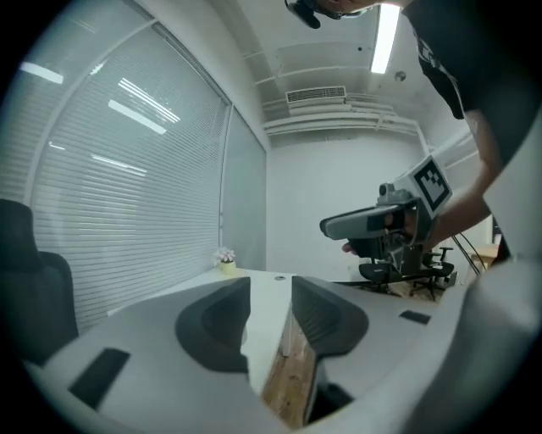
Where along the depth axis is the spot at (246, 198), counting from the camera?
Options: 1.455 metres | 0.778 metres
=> 1.455 metres
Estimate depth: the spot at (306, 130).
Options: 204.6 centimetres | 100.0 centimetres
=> 204.6 centimetres
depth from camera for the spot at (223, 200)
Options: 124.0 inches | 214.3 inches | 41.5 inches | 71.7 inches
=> 41.5 inches
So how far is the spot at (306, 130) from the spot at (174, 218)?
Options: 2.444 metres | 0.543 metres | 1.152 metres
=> 2.444 metres
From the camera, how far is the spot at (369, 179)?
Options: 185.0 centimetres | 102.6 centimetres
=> 185.0 centimetres
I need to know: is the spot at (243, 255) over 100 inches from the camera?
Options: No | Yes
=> No
